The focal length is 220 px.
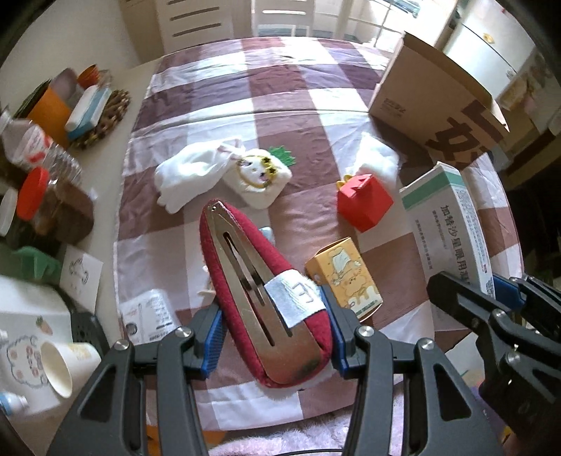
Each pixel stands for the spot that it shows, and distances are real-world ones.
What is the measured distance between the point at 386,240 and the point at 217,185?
0.751 ft

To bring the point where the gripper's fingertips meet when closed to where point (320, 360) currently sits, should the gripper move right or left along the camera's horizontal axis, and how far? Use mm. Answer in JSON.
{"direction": "right", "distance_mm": 19}

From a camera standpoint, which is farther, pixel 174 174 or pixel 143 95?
pixel 143 95

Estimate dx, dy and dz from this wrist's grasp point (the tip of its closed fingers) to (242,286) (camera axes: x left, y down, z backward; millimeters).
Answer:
(14, -12, 36)

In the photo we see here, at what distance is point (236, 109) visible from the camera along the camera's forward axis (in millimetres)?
296

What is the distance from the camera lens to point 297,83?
0.323m

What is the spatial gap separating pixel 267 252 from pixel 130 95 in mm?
478

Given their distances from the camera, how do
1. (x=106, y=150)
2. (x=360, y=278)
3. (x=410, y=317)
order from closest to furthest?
(x=360, y=278) < (x=410, y=317) < (x=106, y=150)

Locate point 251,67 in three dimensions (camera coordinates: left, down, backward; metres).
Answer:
(0.046, -0.343, -0.334)

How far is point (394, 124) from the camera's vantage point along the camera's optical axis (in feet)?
0.972

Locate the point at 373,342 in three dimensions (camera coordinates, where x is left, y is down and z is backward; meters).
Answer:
(-0.037, 0.040, -0.068)

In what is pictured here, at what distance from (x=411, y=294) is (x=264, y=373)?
249 mm

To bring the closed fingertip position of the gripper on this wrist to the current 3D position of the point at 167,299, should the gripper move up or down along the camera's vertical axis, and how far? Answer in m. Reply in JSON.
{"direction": "down", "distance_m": 0.039}

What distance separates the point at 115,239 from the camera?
23.5 cm

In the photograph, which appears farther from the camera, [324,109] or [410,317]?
[324,109]

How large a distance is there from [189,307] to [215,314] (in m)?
0.157

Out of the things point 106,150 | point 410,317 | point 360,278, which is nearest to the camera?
point 360,278

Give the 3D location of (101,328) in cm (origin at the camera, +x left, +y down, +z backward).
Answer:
(23.6, 12.5, -20.2)

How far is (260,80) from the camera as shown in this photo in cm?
32.2

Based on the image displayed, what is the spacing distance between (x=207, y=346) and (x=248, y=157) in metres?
0.215

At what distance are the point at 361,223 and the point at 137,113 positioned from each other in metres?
0.420

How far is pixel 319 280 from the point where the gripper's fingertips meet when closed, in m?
0.090

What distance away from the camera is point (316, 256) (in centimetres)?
20.0

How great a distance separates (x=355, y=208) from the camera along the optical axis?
0.228 m

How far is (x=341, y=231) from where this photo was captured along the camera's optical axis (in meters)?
0.255

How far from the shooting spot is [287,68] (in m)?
0.339
